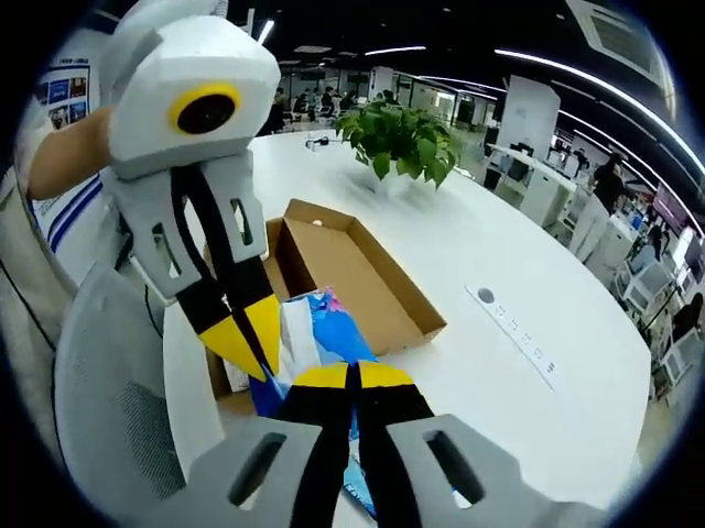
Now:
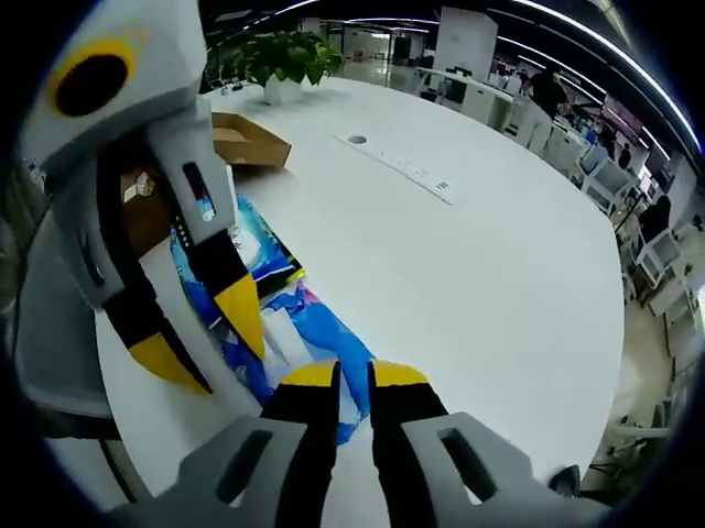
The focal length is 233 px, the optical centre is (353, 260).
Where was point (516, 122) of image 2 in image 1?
[574, 213]
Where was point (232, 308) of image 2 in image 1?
moved
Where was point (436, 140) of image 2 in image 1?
[544, 293]
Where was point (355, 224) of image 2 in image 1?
[492, 425]
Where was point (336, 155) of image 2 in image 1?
[472, 323]
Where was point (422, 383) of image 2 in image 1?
on the gripper
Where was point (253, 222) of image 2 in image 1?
hidden
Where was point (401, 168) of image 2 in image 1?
[524, 347]
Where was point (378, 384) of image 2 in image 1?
on the gripper
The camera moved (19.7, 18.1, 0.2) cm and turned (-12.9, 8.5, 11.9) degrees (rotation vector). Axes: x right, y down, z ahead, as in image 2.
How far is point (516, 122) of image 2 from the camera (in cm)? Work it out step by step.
Match in image 1: (574, 213)
Lens distortion: too large to triangulate
Estimated depth: about 178.8 cm
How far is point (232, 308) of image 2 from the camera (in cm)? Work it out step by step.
Match in image 1: it moved, so can't triangulate
Estimated depth: about 8.9 cm
